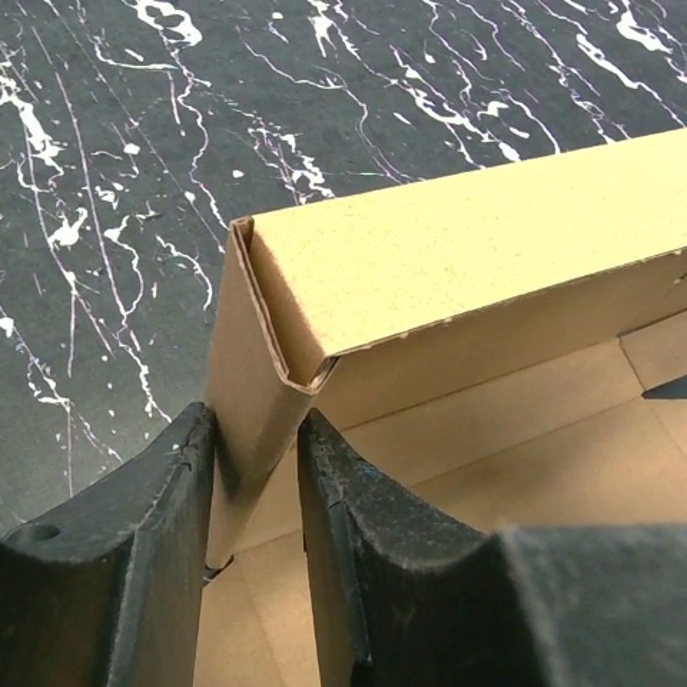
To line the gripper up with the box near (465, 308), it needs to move 0.03 m right.
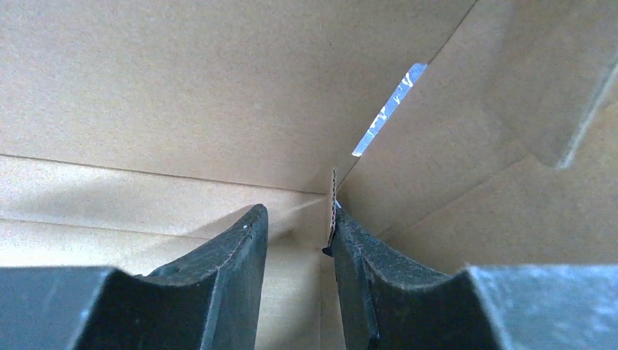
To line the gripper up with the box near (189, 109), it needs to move 0.03 m left.
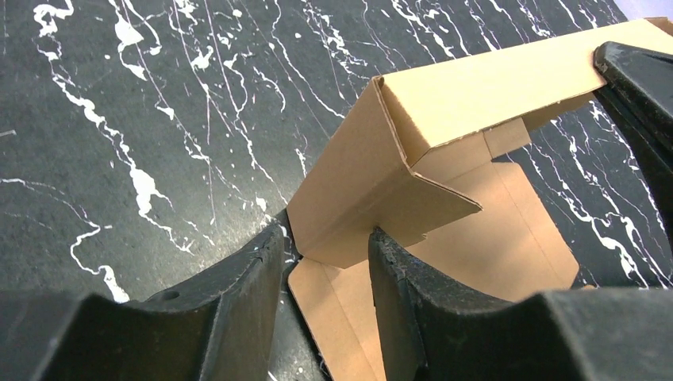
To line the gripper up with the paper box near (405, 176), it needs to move 0.03 m right.
